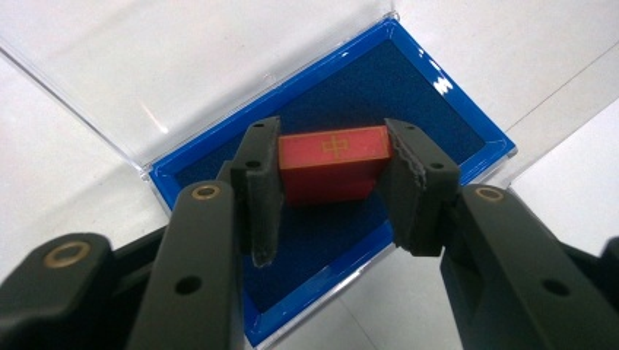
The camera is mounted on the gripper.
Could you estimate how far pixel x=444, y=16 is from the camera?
170 millimetres from the camera.
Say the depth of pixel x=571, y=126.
Looks like 151 millimetres.
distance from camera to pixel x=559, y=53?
The depth is 162 millimetres.
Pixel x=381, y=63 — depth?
I'd say 146 millimetres.
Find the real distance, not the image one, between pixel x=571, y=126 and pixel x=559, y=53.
approx 41 millimetres
